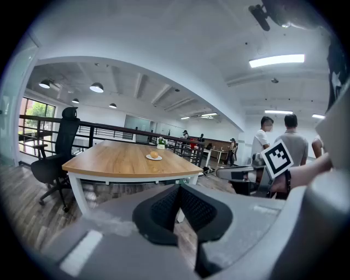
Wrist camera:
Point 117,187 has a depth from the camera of 1.0m.
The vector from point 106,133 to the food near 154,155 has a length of 6.6m.
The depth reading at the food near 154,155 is 0.7m.
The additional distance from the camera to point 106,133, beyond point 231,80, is 2.8m.
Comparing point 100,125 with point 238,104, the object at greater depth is point 238,104.
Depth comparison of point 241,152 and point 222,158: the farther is point 222,158.
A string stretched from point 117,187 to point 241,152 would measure 5.3m.
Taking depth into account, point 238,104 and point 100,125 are 4.8m apart.
